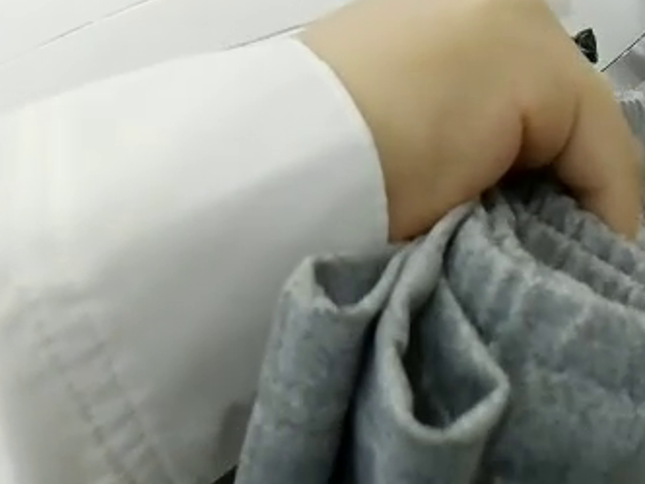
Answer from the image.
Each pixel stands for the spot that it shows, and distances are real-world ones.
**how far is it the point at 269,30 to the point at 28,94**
0.69 m

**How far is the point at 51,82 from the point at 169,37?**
0.36 m

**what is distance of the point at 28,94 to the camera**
1.79 m

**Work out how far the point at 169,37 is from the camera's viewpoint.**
1.70 m

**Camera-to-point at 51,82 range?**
1.77 m

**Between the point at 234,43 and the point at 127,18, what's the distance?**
0.29 m

